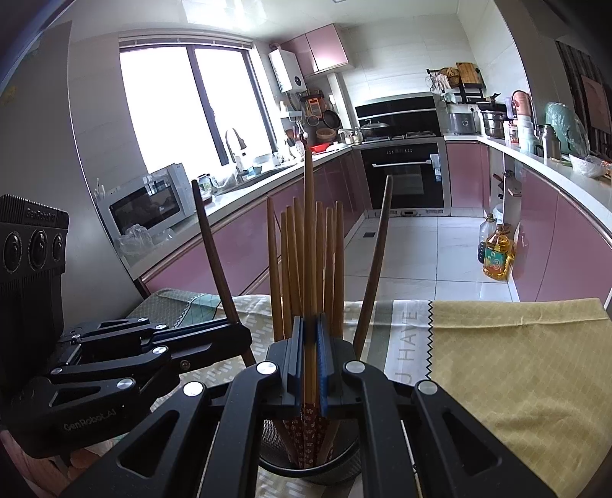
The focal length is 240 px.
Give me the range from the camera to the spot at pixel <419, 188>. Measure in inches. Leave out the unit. 79.2
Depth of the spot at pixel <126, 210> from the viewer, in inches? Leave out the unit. 27.1
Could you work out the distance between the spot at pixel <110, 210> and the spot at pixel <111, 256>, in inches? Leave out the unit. 13.6
